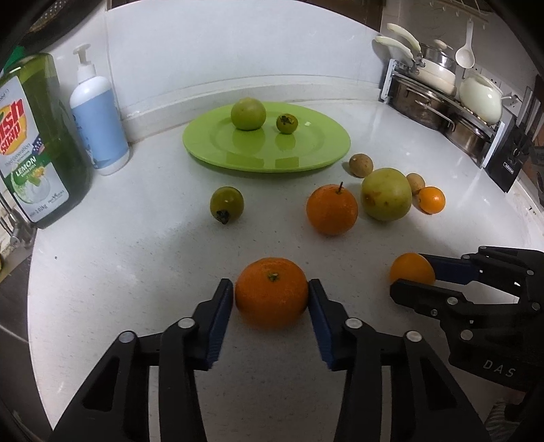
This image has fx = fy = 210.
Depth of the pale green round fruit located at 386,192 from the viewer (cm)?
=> 15.0 centimeters, roughly.
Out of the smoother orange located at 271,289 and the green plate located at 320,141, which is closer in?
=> It's the smoother orange.
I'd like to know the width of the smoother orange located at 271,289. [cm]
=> 3.9 centimeters wide.
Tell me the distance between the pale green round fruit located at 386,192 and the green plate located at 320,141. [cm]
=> It comes to 13.8 centimeters.
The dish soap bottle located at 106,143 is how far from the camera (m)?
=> Close to 0.185 meters.
